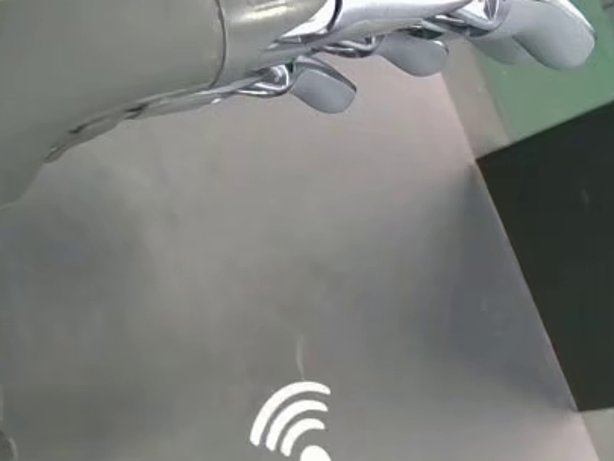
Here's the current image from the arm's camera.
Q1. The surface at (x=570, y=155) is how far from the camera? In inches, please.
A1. About 11.7 inches

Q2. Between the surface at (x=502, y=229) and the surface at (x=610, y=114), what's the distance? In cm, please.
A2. About 8.3 centimetres

